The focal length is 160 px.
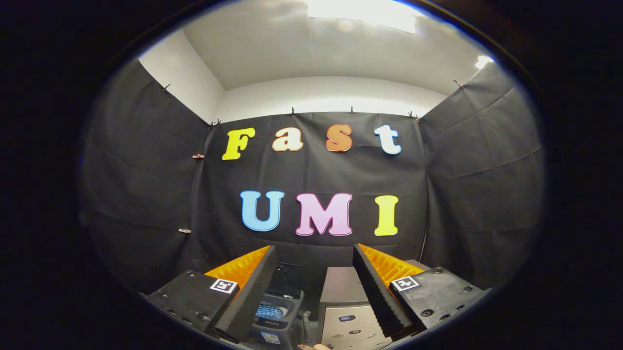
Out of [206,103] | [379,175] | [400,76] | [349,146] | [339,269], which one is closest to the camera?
[339,269]

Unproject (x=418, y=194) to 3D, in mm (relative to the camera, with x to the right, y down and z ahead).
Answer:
(746, 105, 977)

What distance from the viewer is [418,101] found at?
7.235 feet

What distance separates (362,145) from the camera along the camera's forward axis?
113.0 centimetres

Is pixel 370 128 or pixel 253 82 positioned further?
pixel 253 82

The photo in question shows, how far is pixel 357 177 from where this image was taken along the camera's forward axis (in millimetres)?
1055

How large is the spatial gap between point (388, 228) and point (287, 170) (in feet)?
2.677

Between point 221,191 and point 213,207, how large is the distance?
159mm

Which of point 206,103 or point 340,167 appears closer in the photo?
point 340,167

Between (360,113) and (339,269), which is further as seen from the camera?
(360,113)

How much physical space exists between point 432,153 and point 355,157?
631 millimetres

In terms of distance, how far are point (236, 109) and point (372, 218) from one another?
8.637 ft

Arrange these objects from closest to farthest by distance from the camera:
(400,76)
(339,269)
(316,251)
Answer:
(339,269)
(316,251)
(400,76)

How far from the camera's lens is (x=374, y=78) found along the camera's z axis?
7.820ft

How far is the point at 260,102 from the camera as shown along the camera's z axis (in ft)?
7.153

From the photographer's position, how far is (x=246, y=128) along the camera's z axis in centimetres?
124.6

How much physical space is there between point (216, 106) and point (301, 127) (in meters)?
2.107

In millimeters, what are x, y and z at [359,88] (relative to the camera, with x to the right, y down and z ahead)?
(784, -1888, 2278)

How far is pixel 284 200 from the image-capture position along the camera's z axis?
1.026m

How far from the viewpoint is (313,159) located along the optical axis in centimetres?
111.5

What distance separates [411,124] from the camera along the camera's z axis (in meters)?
1.159

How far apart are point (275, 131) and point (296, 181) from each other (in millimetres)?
526

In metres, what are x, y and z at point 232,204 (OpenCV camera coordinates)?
(-0.591, 0.189, 1.026)
